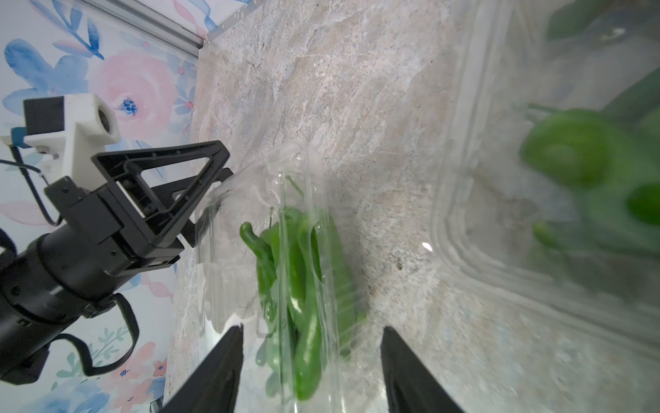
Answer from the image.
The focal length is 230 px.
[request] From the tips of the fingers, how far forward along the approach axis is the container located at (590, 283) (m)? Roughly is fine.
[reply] ~0.01 m
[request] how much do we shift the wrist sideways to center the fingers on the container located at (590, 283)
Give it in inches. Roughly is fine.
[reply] 4 in right
